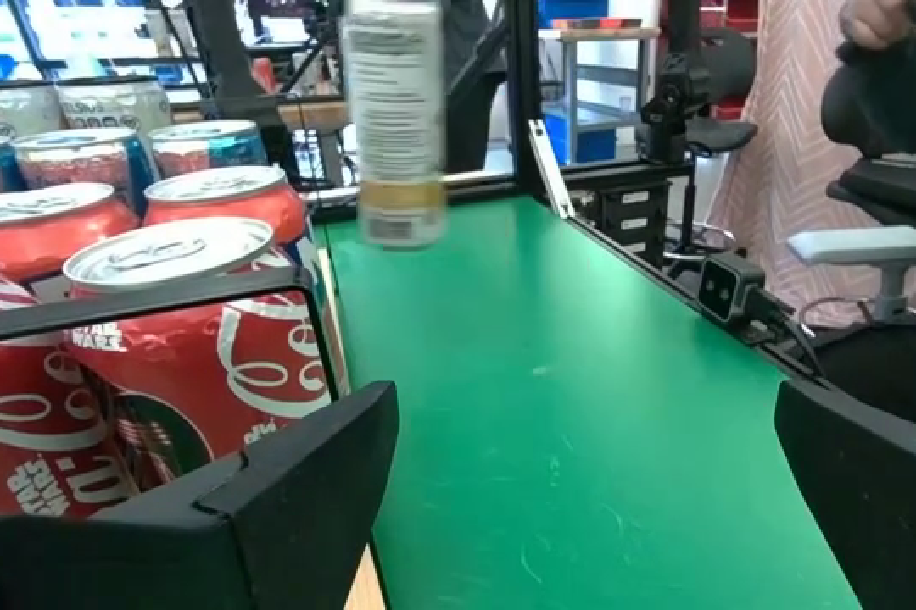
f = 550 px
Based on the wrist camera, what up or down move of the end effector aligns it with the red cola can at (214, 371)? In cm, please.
up: 0.4 centimetres
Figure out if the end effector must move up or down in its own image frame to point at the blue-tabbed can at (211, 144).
up
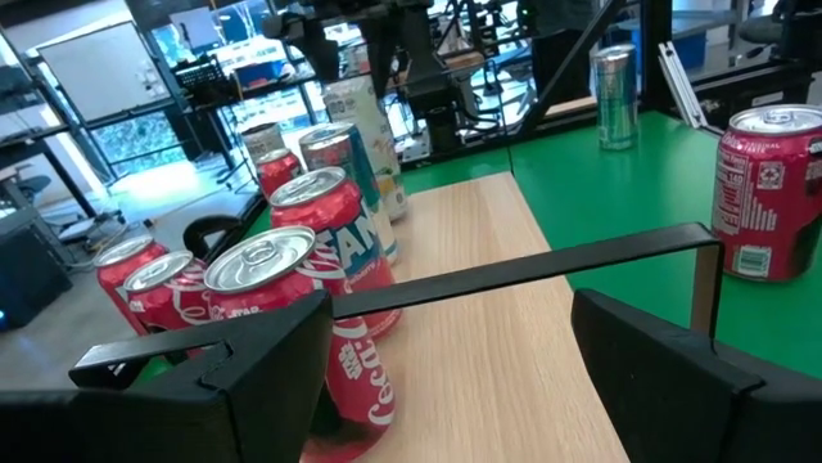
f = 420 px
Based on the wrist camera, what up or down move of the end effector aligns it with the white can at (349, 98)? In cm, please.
up: 4.2 centimetres
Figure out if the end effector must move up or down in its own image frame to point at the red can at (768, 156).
up
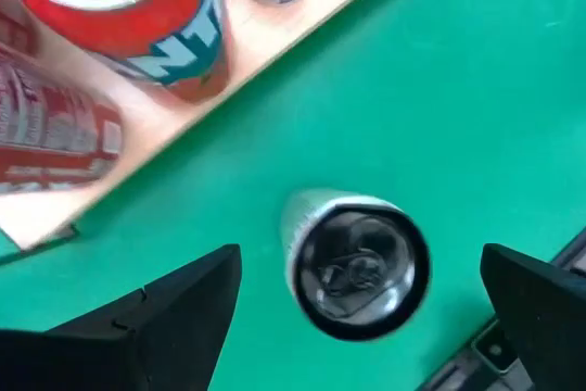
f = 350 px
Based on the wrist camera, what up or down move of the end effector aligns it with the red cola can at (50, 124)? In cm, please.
up: 3.5 centimetres
